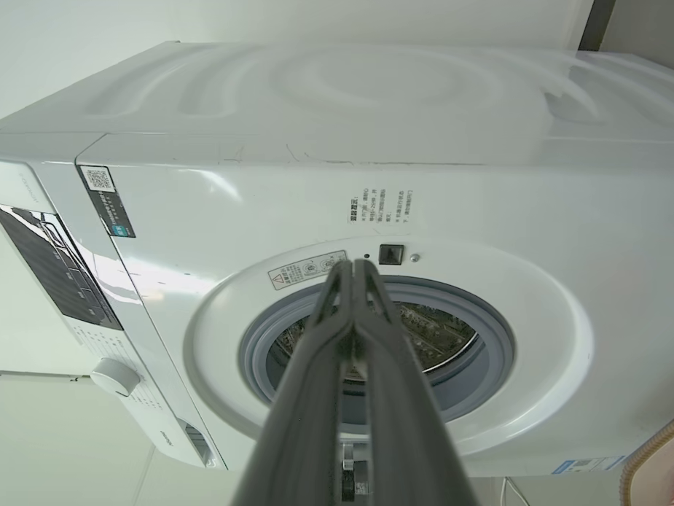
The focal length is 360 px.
Checking: how far is the surface at 198,114 from my camera right now in centimetres? No need to be exact. Tell me briefly.

Depth: 34 centimeters.

Say the depth of the surface at 228,193. (Unit: centimetres) No need to be exact. Tell me briefly.

Roughly 28 centimeters.

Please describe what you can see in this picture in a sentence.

A white front-loading washing machine appears turned sideways in the view, with its round door opening exposed and my gripper's grey fingers in front of it.

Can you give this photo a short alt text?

Grey gripper fingers in front of a white front-loading washer.

How far into the scene is the machine at pixel 540,195, counting from the camera in centimetres? No need to be exact. Tell me briefly.

27 centimeters or so.

Figure out whether the surface at 587,186 or the surface at 554,36 is nearer the camera. Tell me briefly.

That's the surface at 587,186.

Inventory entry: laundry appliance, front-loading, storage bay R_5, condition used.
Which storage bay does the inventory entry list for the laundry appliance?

The entry lists storage bay R_5.

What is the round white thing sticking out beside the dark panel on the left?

A control knob

